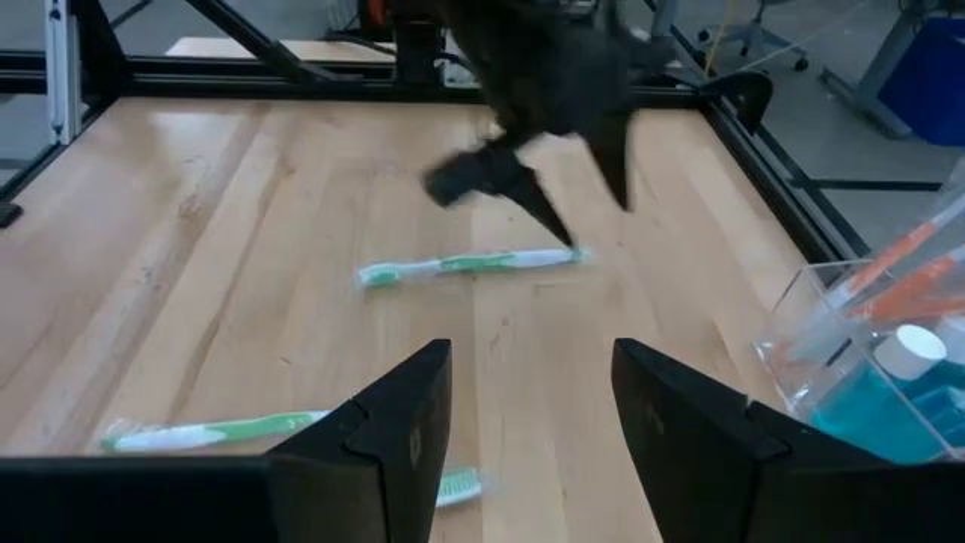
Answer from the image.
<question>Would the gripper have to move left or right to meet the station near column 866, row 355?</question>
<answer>right</answer>
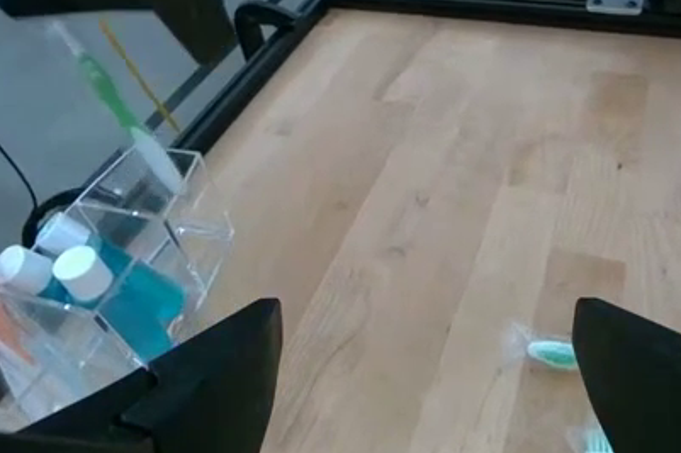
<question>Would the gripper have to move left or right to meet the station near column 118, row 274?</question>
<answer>left</answer>
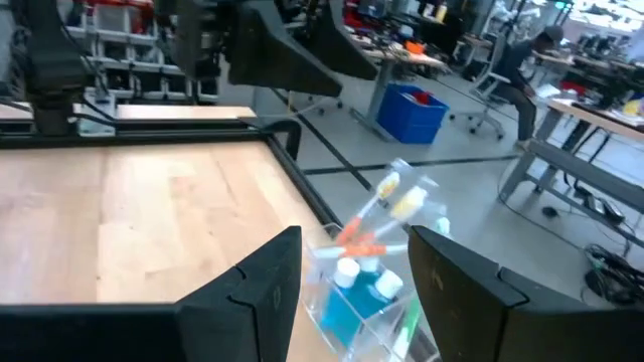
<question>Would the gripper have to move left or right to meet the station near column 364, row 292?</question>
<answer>right</answer>
